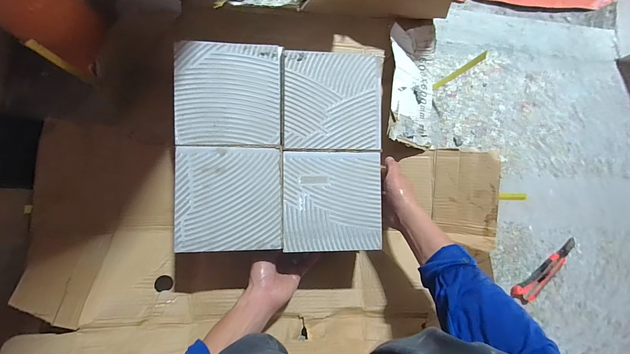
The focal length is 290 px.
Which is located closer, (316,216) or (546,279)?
(316,216)

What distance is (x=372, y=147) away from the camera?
442 millimetres

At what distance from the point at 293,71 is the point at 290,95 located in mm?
37

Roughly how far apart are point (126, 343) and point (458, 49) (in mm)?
828

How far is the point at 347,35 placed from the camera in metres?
0.601

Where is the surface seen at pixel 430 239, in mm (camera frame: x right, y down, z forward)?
(167, 90, 415)

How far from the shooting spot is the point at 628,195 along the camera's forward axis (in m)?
0.667

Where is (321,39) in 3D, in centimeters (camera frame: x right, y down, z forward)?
(1.4, -29.1, 60.6)

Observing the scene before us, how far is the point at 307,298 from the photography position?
0.522 meters

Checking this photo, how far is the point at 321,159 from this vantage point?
43.2 cm

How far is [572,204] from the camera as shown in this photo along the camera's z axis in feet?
2.095

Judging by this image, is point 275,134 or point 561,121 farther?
point 561,121

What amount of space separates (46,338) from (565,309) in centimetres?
95.0

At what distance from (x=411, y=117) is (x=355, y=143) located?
0.184 meters

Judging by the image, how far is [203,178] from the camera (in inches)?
16.16

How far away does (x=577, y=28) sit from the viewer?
67.9 cm

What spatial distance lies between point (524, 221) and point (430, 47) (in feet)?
1.393

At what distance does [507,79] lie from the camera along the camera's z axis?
640 millimetres

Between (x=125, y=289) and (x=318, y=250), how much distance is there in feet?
1.062

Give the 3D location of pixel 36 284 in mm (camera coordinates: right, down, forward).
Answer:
(-361, 140, 372)

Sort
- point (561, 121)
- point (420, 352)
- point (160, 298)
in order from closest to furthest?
1. point (420, 352)
2. point (160, 298)
3. point (561, 121)

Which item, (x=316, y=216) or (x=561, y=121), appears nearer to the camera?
(x=316, y=216)

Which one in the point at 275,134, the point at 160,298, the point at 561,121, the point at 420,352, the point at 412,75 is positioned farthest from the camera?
the point at 561,121
